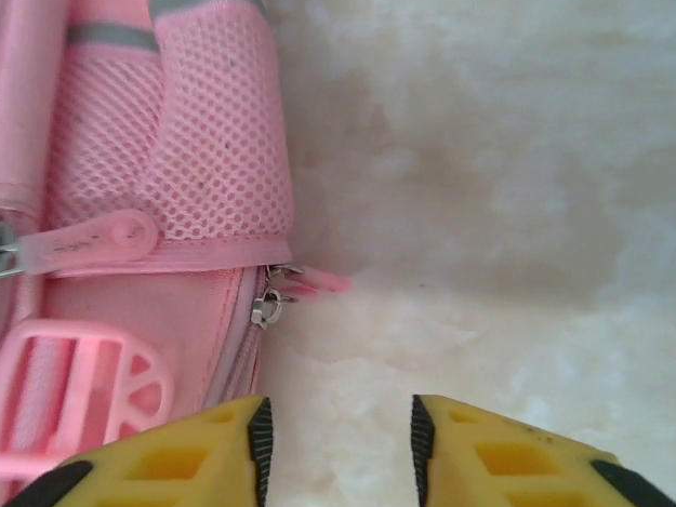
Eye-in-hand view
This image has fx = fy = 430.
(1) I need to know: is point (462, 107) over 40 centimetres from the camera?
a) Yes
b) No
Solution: b) No
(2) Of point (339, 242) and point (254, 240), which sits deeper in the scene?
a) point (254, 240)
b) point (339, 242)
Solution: b) point (339, 242)
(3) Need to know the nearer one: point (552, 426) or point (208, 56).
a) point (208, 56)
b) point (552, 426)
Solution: a) point (208, 56)
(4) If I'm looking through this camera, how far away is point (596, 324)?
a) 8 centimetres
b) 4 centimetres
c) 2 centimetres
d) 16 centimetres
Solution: d) 16 centimetres
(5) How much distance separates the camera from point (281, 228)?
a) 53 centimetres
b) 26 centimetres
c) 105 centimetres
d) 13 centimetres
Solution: d) 13 centimetres
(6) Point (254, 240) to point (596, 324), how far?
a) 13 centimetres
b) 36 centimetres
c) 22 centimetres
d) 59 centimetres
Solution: a) 13 centimetres
